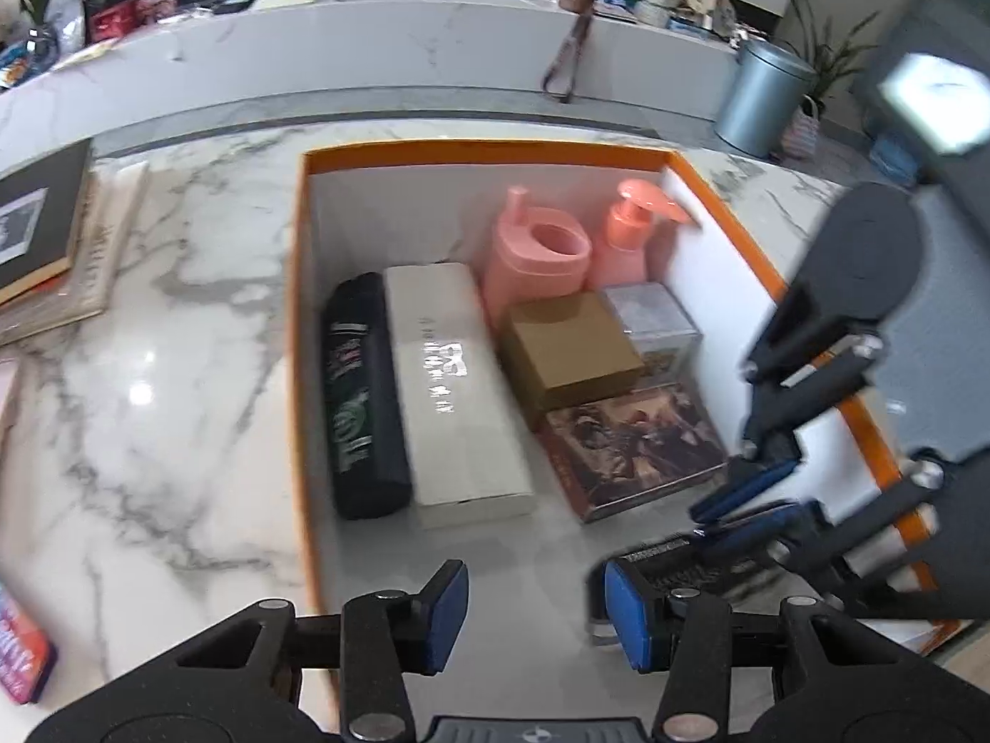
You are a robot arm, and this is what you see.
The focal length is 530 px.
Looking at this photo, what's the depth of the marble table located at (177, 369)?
268 mm
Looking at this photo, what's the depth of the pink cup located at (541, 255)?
262 mm
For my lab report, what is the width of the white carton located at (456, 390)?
53 mm
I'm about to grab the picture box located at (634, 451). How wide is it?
57 mm
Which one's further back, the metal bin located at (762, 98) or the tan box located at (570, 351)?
the metal bin
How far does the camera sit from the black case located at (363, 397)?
240 mm
